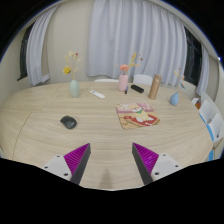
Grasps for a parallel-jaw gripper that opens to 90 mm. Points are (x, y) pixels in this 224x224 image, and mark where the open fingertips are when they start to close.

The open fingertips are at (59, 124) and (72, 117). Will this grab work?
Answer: Yes

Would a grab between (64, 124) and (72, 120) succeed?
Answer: No

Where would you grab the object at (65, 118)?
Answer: [[61, 127], [76, 119]]

